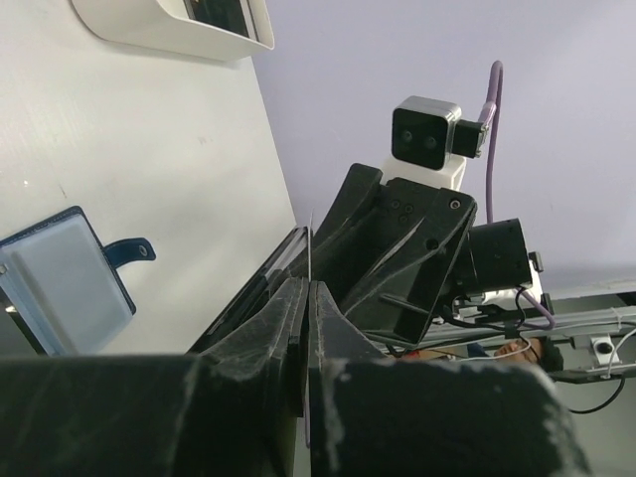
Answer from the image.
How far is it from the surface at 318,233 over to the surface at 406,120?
10.2 cm
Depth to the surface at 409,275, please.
23.4 cm
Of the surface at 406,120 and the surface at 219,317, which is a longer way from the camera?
the surface at 219,317
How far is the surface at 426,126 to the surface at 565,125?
59.6 cm
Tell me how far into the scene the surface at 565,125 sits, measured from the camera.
70.1 cm
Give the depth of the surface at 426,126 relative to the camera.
25.8 cm
